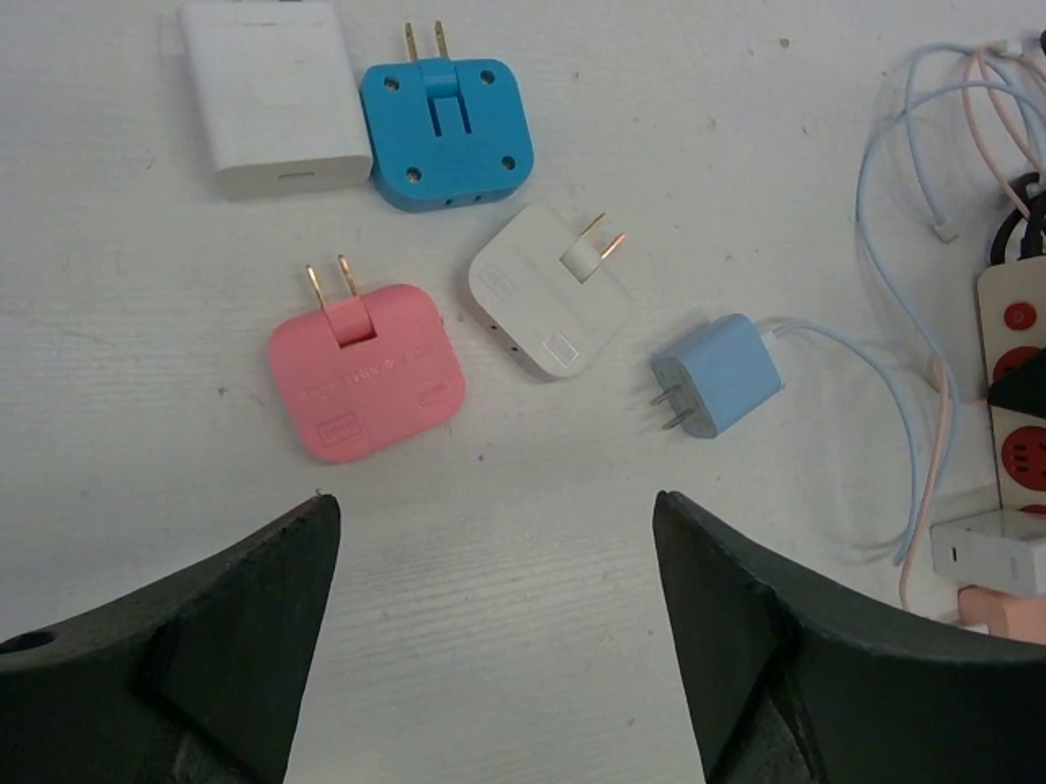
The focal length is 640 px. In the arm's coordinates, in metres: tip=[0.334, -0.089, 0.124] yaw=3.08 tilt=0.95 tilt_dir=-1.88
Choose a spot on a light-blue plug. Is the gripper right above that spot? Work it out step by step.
Light-blue plug: pixel (716, 374)
Where the gripper would land: (416, 475)
Offset right in the image ≈ 0.126 m
Offset up in the image ≈ 0.043 m
Image right, in the arm's axes = (cos(yaw), sin(yaw)) = (cos(3.08), sin(3.08)) = (-0.998, 0.062)
Image up, in the arm's axes = (-sin(yaw), cos(yaw)) = (-0.062, -0.998)
Move = offset right × image right + offset up × image up = 0.126 × (-0.998, 0.062) + 0.043 × (-0.062, -0.998) = (-0.128, -0.035) m
New position = tip + move = (0.334, -0.089) + (-0.128, -0.035) = (0.206, -0.124) m
Length of the move = √((-0.128)² + (-0.035)²) = 0.133 m
Lined up (within 0.02 m)? 0.133 ≥ 0.02, so no
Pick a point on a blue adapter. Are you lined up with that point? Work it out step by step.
Blue adapter: pixel (451, 146)
Where the gripper would land: (416, 475)
Offset right in the image ≈ 0.009 m
Offset up in the image ≈ 0.130 m
Image right, in the arm's axes = (cos(yaw), sin(yaw)) = (cos(3.08), sin(3.08)) = (-0.998, 0.062)
Image up, in the arm's axes = (-sin(yaw), cos(yaw)) = (-0.062, -0.998)
Move = offset right × image right + offset up × image up = 0.009 × (-0.998, 0.062) + 0.130 × (-0.062, -0.998) = (-0.017, -0.129) m
New position = tip + move = (0.334, -0.089) + (-0.017, -0.129) = (0.317, -0.218) m
Length of the move = √((-0.017)² + (-0.129)²) = 0.130 m
Lined up (within 0.02 m)? 0.130 ≥ 0.02, so no
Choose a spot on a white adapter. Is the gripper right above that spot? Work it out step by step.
White adapter: pixel (281, 110)
Where the gripper would land: (416, 475)
Offset right in the image ≈ -0.053 m
Offset up in the image ≈ 0.126 m
Image right, in the arm's axes = (cos(yaw), sin(yaw)) = (cos(3.08), sin(3.08)) = (-0.998, 0.062)
Image up, in the arm's axes = (-sin(yaw), cos(yaw)) = (-0.062, -0.998)
Move = offset right × image right + offset up × image up = -0.053 × (-0.998, 0.062) + 0.126 × (-0.062, -0.998) = (0.045, -0.129) m
New position = tip + move = (0.334, -0.089) + (0.045, -0.129) = (0.379, -0.218) m
Length of the move = √(0.045² + (-0.129)²) = 0.137 m
Lined up (within 0.02 m)? 0.137 ≥ 0.02, so no
